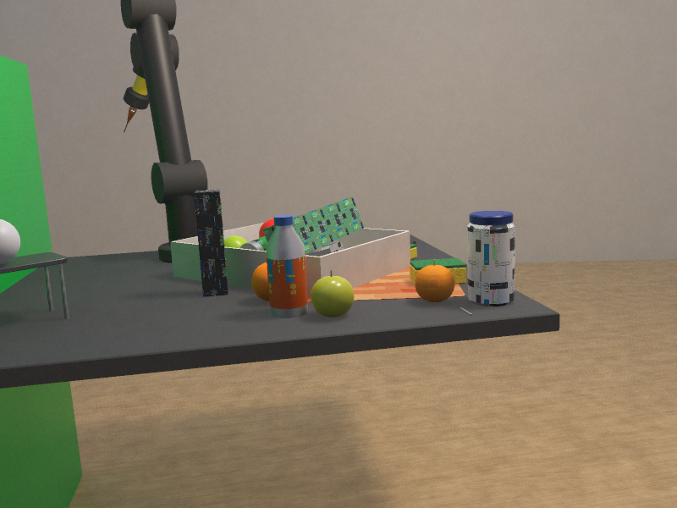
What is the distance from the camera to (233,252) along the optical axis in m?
1.193

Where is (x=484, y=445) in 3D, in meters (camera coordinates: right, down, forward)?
(0.419, 0.551, 1.795)

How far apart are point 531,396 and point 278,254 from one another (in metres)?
1.440

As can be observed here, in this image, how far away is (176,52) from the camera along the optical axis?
1703 millimetres

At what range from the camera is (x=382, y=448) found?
1808mm

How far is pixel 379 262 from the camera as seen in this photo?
1.216 metres

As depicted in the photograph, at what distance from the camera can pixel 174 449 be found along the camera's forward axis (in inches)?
73.19

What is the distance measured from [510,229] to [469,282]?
0.355ft

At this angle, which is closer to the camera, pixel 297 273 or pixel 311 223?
pixel 297 273

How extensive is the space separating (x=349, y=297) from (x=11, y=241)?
529mm

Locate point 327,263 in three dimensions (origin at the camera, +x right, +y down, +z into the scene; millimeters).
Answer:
(-20, 17, 1083)

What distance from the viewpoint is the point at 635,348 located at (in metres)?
2.502

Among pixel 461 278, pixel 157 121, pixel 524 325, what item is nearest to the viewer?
pixel 524 325

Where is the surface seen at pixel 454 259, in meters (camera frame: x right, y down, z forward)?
(0.221, 0.010, 1.186)

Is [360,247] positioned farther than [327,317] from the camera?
Yes

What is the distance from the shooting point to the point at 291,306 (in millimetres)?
982

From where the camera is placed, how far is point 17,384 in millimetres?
829

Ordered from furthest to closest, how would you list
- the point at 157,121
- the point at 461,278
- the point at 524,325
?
the point at 157,121, the point at 461,278, the point at 524,325

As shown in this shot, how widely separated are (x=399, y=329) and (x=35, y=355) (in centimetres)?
51.0

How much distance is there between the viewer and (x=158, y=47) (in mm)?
1468

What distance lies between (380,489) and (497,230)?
2.984 feet

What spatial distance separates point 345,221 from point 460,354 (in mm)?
1433
